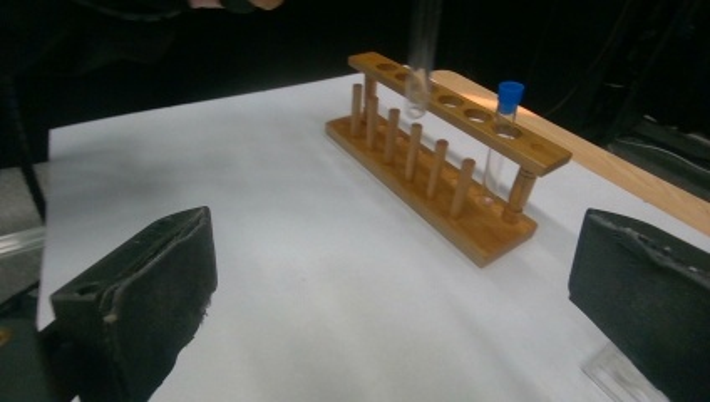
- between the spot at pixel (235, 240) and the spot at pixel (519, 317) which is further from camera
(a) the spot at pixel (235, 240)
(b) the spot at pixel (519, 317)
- a
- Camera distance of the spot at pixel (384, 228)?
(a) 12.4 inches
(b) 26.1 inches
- a
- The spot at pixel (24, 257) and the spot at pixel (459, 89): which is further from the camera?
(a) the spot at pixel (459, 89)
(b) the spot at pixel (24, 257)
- b
